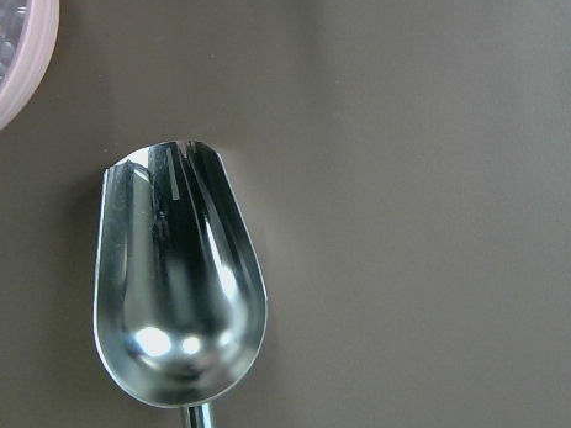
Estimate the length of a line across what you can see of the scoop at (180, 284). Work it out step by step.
True size ≈ 9.5 cm
Endpoints: (95, 284), (263, 284)
Size in the image = 263 − 95 = 168 px
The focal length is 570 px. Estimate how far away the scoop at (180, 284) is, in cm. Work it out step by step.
Depth = focal length × true size ÷ size in the image = 570 × 9.5 ÷ 168 = 32.2 cm
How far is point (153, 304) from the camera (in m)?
0.324
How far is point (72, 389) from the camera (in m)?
0.355
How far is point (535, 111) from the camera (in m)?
0.352
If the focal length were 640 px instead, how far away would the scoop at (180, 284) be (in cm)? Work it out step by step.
Depth = focal length × true size ÷ size in the image = 640 × 9.5 ÷ 168 = 36.2 cm
